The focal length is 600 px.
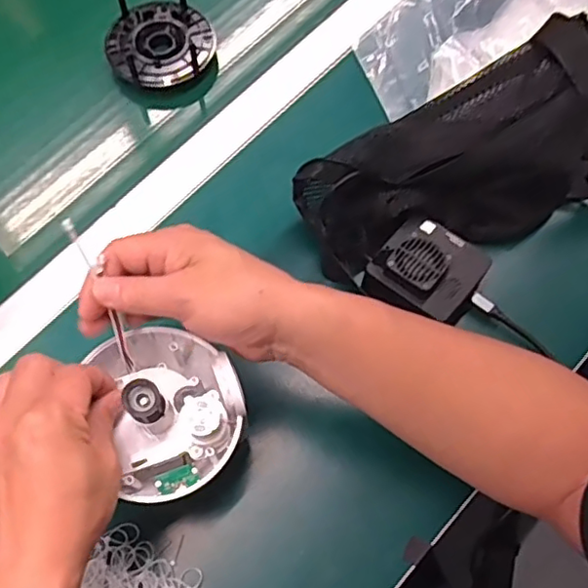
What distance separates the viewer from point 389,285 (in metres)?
0.481

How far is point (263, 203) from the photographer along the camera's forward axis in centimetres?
53.3

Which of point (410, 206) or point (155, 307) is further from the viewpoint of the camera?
point (410, 206)

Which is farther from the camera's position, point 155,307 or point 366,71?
point 366,71

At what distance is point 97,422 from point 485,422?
0.240 meters

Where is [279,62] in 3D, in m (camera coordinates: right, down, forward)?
(-0.016, -0.214, 0.632)

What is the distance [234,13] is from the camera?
66.1 cm

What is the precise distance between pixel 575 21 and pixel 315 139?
8.34 inches

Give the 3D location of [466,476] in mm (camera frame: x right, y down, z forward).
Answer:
(116, 123, 392)

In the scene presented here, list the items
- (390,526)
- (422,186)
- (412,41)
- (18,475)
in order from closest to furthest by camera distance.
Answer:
(18,475), (390,526), (422,186), (412,41)

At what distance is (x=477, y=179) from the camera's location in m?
0.516

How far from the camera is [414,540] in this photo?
41.6 cm

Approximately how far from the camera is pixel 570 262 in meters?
0.575

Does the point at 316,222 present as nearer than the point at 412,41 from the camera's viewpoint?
Yes

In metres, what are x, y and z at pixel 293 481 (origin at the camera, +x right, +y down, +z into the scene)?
(-0.001, 0.147, 0.452)

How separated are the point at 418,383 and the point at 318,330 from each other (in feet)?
0.230

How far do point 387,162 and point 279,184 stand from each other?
0.096m

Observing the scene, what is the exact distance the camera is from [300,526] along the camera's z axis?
423 millimetres

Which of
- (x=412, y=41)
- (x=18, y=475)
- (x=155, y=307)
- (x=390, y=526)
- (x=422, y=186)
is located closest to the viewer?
(x=18, y=475)

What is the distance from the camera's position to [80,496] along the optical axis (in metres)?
0.303

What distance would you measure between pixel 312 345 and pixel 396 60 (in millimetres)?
342

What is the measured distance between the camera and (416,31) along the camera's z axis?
0.602 metres
